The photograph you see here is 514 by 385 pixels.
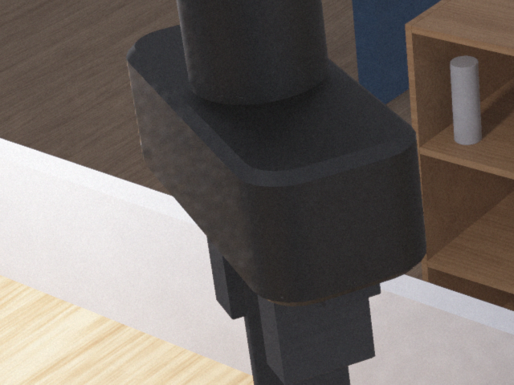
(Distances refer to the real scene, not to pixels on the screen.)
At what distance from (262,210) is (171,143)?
7.8 cm

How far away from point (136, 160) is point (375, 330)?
210.6 cm

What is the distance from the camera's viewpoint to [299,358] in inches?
25.41

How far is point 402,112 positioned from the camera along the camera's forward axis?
3284 mm

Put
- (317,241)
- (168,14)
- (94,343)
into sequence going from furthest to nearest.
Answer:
(168,14)
(94,343)
(317,241)

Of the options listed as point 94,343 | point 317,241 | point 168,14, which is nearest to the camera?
point 317,241

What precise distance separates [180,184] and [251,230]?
0.233 feet

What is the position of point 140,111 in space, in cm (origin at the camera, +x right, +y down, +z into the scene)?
(-4.2, -2.9, 67.9)

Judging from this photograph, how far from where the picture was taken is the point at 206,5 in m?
0.603

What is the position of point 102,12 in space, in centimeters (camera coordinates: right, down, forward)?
(-30.9, -36.0, 379.8)

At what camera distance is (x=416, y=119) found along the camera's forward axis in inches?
77.30

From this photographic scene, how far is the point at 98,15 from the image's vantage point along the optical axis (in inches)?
149.05

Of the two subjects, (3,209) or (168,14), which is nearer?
(3,209)

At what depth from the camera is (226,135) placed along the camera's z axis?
604mm

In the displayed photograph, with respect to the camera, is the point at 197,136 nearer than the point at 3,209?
Yes

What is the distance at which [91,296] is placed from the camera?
4.361ft

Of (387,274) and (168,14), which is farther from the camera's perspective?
(168,14)

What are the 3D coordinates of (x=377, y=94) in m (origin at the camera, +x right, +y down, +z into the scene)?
(0.210, -0.171, 3.299)

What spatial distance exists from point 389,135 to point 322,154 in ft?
0.075

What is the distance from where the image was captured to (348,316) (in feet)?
2.120

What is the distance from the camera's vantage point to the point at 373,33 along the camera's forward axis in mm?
3243

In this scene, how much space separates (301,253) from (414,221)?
3.9 centimetres

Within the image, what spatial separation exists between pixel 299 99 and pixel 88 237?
2.279 feet
